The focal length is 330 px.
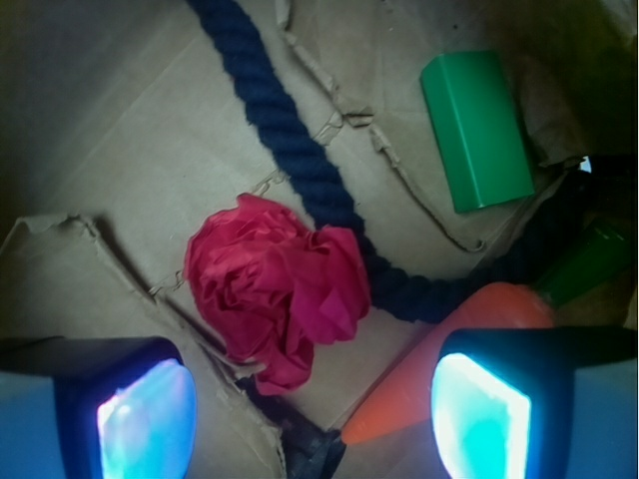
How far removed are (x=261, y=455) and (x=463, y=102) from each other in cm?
16.5

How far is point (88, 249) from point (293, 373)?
0.302 feet

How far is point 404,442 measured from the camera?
0.467 feet

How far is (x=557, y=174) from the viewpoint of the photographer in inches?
5.54

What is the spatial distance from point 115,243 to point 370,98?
4.74 inches

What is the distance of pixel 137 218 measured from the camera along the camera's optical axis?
13.0 cm

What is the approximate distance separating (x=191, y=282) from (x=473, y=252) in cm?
11.8

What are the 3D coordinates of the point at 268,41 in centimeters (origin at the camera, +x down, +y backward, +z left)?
(-8.2, -13.0, 1.5)

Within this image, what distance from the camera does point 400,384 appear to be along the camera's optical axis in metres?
0.124

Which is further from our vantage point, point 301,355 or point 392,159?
point 392,159

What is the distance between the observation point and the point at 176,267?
0.132 m

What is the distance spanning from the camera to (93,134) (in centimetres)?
12.7

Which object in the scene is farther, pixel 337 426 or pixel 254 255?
pixel 337 426

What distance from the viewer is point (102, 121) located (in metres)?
0.128

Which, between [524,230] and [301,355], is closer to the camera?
[301,355]

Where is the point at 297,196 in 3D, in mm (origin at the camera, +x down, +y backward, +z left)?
(-20, -135, 3)

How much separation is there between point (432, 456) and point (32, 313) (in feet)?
0.606

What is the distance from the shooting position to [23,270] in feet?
0.403

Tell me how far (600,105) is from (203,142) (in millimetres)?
147

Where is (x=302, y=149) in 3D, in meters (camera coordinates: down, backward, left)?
(-0.035, -0.120, 0.001)

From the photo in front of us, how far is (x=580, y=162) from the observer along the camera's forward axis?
0.123m
